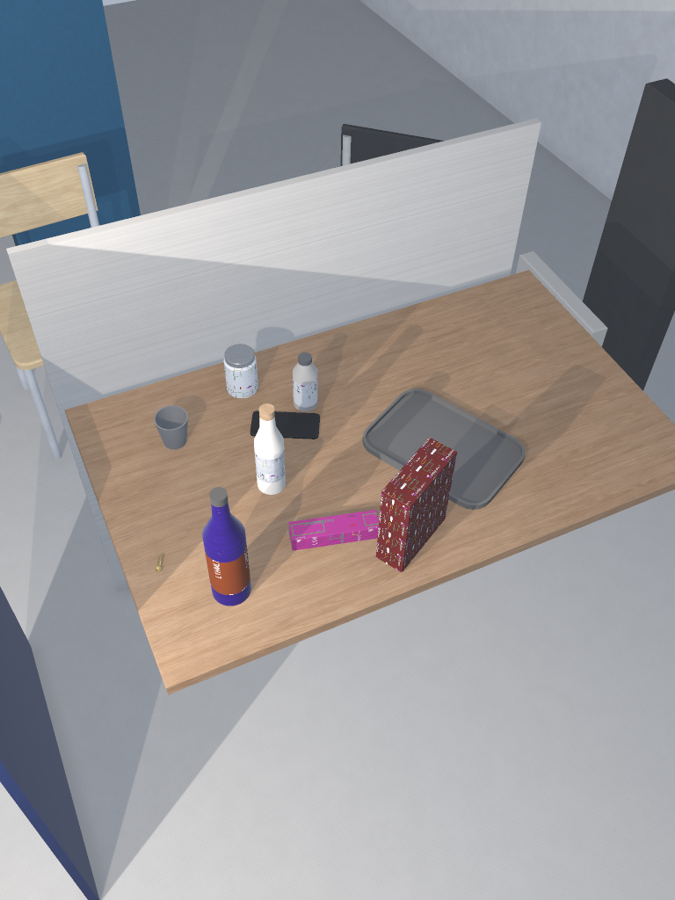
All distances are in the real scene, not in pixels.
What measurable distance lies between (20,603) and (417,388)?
1456 millimetres

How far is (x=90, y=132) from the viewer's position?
10.244 ft

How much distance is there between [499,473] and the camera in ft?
6.32

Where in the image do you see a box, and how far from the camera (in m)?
(415, 504), 1.614 m

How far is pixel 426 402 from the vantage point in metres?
2.06

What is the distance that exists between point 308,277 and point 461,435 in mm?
553

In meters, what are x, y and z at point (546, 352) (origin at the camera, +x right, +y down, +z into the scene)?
(0.506, -0.236, 2.176)

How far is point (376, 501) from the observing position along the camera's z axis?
1876 millimetres

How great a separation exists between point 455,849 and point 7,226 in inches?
89.13

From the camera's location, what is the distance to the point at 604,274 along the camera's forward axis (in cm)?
307.1

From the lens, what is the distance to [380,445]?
1.97 metres

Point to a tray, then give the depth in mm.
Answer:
(454, 429), 2006 mm

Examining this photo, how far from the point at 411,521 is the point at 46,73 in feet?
7.05

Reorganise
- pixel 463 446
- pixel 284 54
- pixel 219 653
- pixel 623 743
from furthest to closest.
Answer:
pixel 284 54
pixel 623 743
pixel 463 446
pixel 219 653

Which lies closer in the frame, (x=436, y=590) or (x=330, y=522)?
(x=330, y=522)

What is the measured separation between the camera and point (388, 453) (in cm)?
195.8

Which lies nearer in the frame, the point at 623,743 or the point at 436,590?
the point at 623,743

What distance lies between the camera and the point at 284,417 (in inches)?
79.34

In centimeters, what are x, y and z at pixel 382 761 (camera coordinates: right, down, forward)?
(12.3, 84.7, 244.0)
